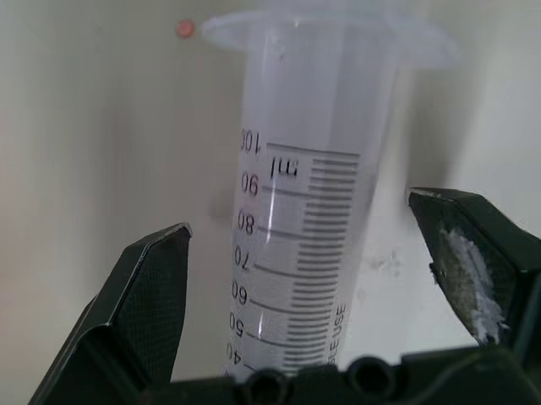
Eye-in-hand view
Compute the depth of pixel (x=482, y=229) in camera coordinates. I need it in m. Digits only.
0.066
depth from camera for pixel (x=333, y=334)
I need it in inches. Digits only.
3.4
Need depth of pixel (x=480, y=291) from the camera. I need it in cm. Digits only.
6.8
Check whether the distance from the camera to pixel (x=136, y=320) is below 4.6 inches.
Yes.
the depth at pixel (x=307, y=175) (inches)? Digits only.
2.9
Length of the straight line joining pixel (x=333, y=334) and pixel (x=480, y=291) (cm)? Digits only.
3.5
